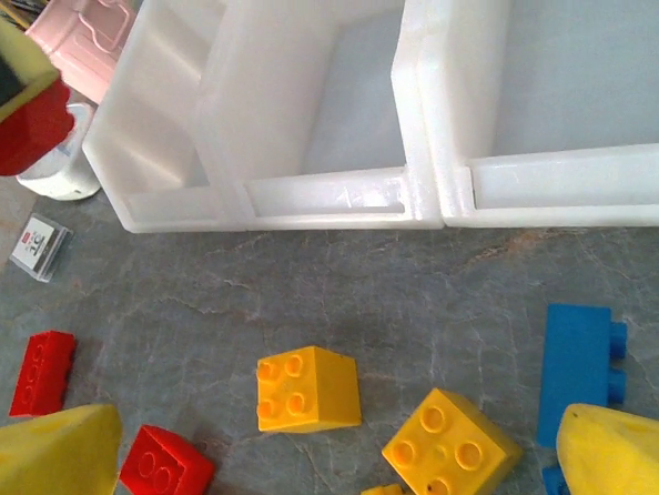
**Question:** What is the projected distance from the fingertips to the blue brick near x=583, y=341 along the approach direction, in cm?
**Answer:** The blue brick near x=583, y=341 is 4.9 centimeters ahead.

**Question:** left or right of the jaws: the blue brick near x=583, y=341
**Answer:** Looks like right.

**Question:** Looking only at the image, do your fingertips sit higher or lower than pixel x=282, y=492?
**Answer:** In the image, the fingertips appear higher than pixel x=282, y=492.

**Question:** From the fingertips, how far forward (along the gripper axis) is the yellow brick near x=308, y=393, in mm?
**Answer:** Approximately 71 millimeters.

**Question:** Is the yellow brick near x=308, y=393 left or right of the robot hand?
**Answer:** Pretty sure it's left.

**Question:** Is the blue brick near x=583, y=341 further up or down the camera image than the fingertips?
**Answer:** In the camera image, the blue brick near x=583, y=341 appears further up.

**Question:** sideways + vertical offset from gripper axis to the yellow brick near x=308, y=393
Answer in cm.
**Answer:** The gripper should go 1.3 centimeters left and 5.6 centimeters down.

